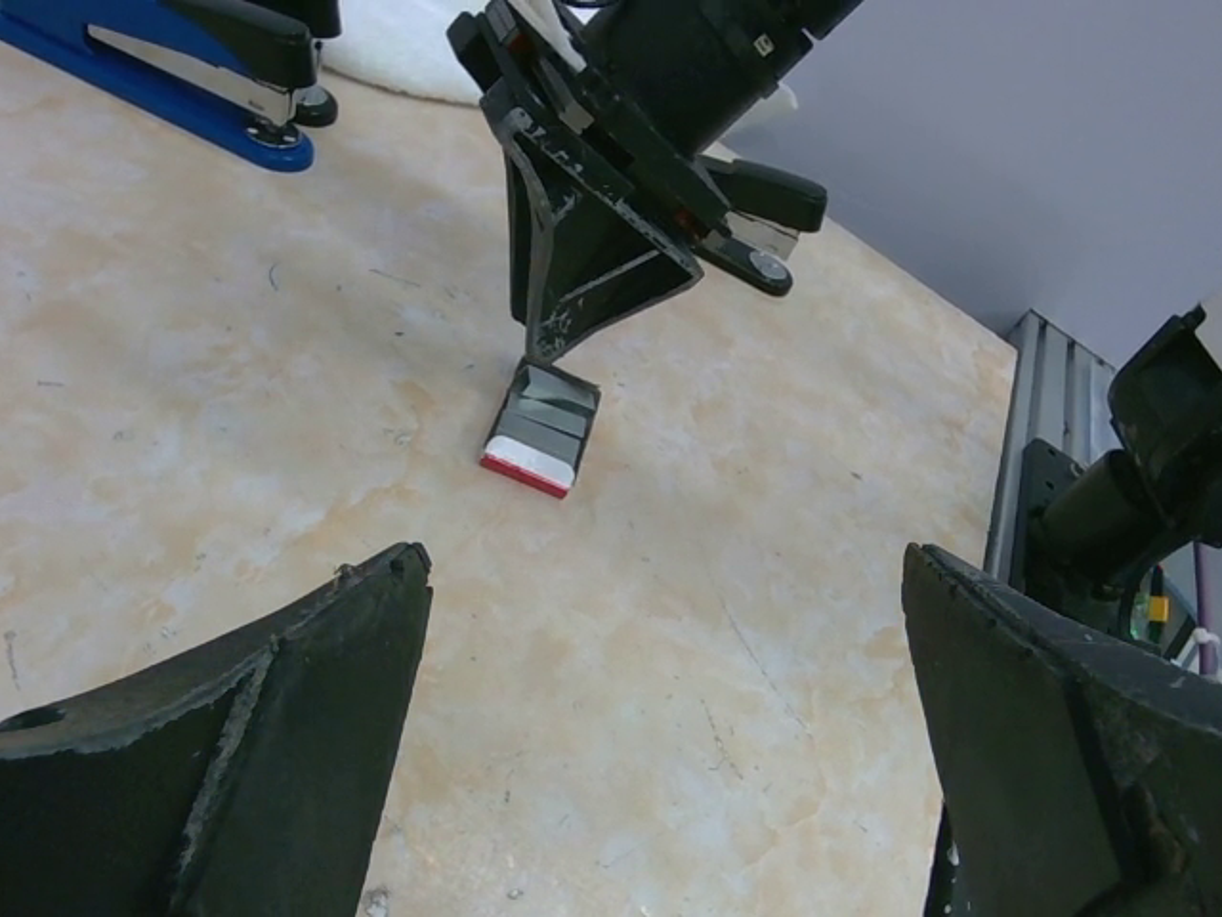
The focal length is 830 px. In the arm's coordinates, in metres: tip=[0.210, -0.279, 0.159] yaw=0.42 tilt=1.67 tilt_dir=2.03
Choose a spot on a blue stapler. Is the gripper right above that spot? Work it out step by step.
Blue stapler: pixel (207, 62)
Where the gripper would land: (470, 856)
Offset right in the picture ≈ -0.191 m
Offset up in the picture ≈ 0.309 m
Picture right, in the arm's axes = (cos(yaw), sin(yaw)) = (cos(0.42), sin(0.42)) = (0.913, 0.408)
Picture up, in the arm's axes = (-sin(yaw), cos(yaw)) = (-0.408, 0.913)
Move = offset right · picture right + offset up · picture up = -0.191 · (0.913, 0.408) + 0.309 · (-0.408, 0.913) = (-0.300, 0.204) m
Target = tip + move = (0.210, -0.279) + (-0.300, 0.204) = (-0.090, -0.075) m
Length of the move = √((-0.300)² + 0.204²) = 0.363 m
Lined up (within 0.02 m)? 0.363 ≥ 0.02, so no
